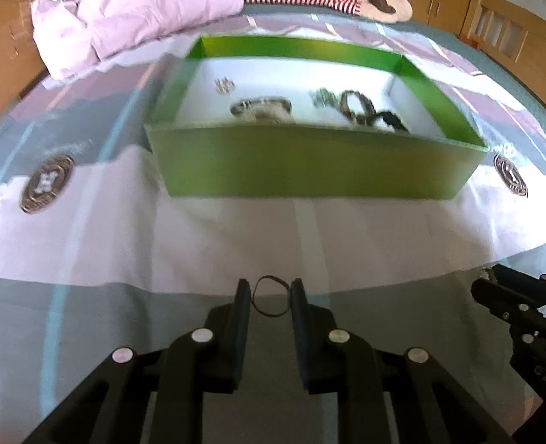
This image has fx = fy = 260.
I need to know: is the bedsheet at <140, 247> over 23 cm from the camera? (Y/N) N
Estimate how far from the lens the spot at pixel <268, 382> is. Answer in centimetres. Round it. About 13 cm from the camera.
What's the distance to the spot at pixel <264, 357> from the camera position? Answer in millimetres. Around 144 mm.
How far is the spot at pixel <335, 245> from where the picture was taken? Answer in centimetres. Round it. That's 19 cm.
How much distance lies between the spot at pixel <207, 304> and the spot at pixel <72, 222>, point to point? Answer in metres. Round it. My estimate is 0.15 m.
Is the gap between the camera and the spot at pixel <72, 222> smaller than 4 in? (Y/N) N
